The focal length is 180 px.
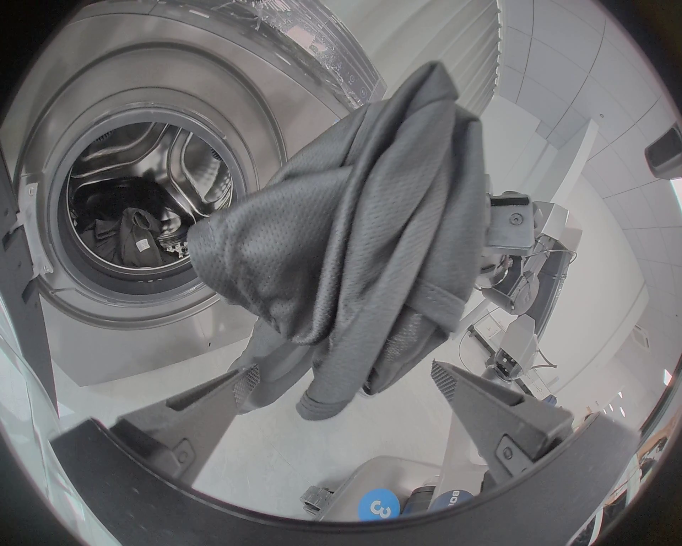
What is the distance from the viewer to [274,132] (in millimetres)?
213

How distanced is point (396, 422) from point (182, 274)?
0.936 metres

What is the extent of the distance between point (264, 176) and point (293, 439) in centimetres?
68.4

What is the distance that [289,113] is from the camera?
0.661 feet

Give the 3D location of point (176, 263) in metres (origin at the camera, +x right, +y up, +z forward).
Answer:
(-0.347, 0.019, 0.311)

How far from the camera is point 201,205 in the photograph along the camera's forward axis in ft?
1.514

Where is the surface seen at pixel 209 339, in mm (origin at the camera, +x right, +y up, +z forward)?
(-373, -192, 442)

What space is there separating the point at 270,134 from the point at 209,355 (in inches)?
24.61

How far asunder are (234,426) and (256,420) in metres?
0.068

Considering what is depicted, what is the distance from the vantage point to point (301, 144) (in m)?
0.253

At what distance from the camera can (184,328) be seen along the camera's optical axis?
0.344m

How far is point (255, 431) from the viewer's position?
396mm

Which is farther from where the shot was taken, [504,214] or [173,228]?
[173,228]

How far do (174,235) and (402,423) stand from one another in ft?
3.745

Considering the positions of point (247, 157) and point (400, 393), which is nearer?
point (247, 157)

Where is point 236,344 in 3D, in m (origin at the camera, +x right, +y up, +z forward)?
(-0.363, -0.253, 0.570)

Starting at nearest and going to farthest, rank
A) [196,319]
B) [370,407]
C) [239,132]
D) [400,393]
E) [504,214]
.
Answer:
[504,214] → [239,132] → [196,319] → [370,407] → [400,393]

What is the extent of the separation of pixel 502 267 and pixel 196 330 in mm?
604

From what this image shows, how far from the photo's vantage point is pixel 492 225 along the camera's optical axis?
0.394ft

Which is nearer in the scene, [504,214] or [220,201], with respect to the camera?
[504,214]

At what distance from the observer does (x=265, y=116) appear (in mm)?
188

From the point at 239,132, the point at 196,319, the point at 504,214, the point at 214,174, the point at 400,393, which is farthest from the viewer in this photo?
the point at 400,393

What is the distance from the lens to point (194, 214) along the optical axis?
464 millimetres
